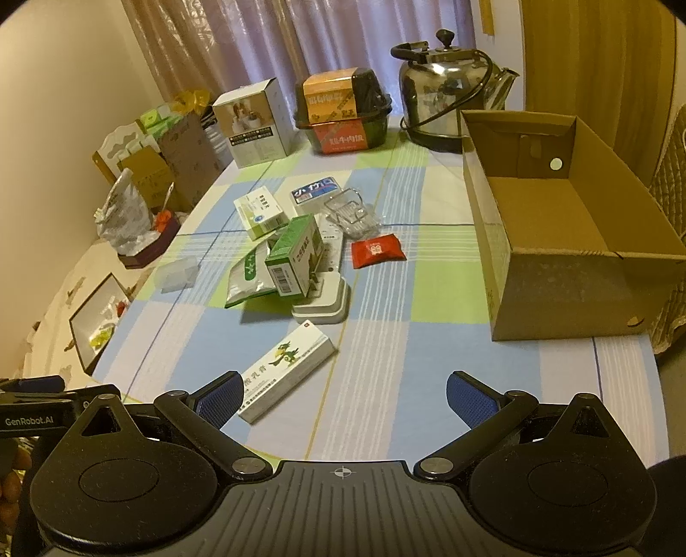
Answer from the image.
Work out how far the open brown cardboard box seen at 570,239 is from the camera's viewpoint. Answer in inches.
14.7 in or so.

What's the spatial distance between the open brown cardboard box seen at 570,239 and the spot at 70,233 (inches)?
That's roughly 80.0 in.

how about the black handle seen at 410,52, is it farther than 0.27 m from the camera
yes

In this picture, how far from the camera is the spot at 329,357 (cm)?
The camera is 35.1 cm from the spot at 329,357.

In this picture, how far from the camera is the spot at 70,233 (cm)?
About 125.5 cm from the camera.

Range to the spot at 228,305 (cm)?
Its depth is about 38.6 cm.

